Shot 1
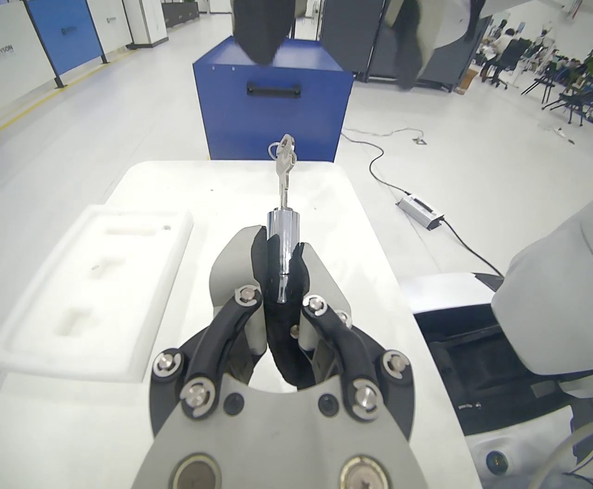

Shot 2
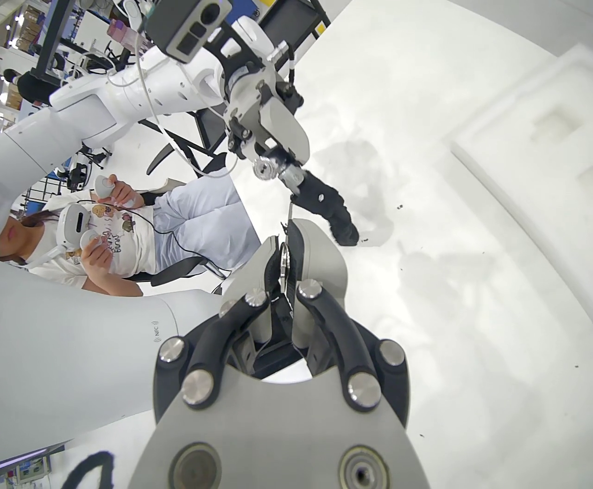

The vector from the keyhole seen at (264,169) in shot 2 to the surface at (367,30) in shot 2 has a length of 51.8 centimeters.
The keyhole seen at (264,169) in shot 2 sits 18.3 centimeters from the camera.
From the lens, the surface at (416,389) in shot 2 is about 32.9 centimeters away.
